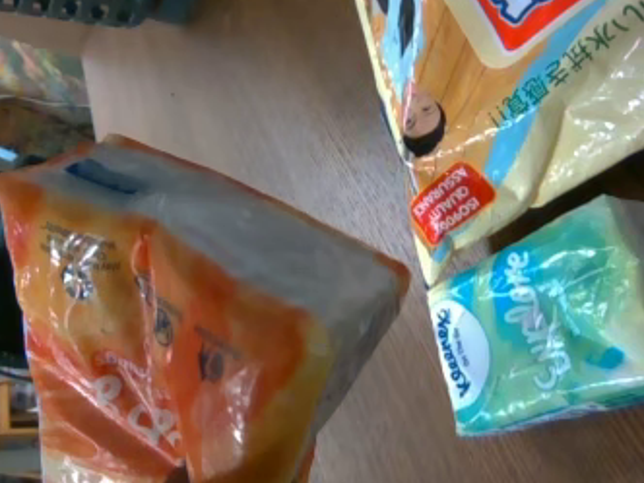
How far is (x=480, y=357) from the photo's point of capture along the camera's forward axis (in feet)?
0.676

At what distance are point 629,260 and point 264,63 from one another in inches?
11.81

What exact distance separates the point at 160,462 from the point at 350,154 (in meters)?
0.256

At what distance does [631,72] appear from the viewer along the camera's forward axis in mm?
182

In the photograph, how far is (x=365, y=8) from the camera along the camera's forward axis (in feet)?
0.894

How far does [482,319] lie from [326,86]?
0.628 ft

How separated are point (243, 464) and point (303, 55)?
1.128 ft

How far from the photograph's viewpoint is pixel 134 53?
2.266 ft

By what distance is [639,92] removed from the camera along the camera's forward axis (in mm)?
183

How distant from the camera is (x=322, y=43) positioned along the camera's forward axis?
1.201 feet

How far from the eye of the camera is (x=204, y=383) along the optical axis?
68 mm

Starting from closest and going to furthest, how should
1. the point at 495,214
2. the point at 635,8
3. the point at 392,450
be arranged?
the point at 635,8 → the point at 495,214 → the point at 392,450

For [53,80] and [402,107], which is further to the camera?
[53,80]

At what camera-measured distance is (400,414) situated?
0.274 meters

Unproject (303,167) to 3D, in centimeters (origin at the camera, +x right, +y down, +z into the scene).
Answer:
(-1.2, -4.2, 36.6)

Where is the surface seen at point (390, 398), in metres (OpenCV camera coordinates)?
(0.029, 0.069, 0.281)

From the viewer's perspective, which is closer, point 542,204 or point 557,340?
point 557,340

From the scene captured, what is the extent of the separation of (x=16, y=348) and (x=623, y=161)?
415 mm

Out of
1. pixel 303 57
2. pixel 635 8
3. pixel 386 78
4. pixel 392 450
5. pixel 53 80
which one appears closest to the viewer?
pixel 635 8

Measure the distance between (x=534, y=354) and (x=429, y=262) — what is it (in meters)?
0.051

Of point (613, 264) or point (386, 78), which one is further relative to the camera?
point (386, 78)

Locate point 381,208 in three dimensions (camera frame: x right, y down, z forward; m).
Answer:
(0.026, -0.015, 0.303)

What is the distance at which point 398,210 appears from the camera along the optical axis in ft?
0.962
